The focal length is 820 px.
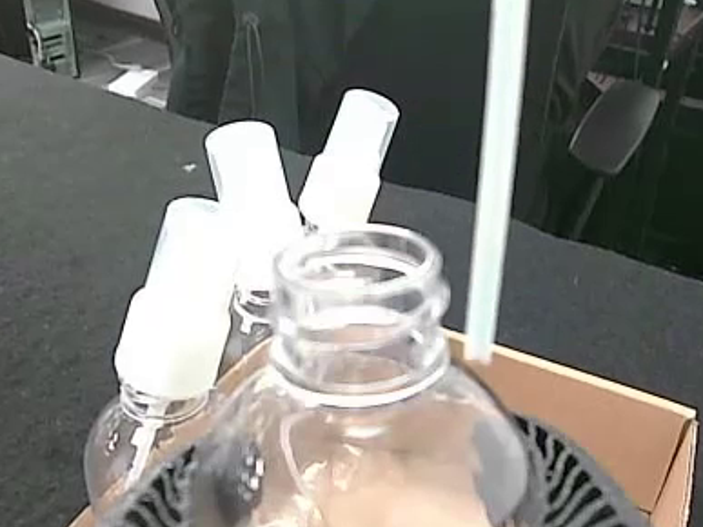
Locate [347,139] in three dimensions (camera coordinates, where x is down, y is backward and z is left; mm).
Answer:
(-39, -257, 1)

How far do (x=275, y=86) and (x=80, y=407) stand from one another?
46.6 cm

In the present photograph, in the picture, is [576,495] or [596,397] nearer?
[576,495]

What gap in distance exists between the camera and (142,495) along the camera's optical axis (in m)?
0.106

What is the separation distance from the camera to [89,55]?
217.4cm

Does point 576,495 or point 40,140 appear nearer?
point 576,495

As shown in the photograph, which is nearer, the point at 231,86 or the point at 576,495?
the point at 576,495

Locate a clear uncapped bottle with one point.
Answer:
(356,322)

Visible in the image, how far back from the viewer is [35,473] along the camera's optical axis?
0.321 m

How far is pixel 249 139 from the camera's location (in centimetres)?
22.3

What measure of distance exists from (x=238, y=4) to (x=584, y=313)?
0.448 meters

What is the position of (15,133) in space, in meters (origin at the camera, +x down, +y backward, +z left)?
(-0.089, -0.594, 0.231)

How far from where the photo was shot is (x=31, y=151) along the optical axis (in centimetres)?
57.6

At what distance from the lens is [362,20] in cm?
72.6

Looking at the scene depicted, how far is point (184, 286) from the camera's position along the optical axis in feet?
0.631

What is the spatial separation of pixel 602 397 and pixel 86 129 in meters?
0.442

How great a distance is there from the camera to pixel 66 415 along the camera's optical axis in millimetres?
350

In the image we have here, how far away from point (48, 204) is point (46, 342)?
149 millimetres
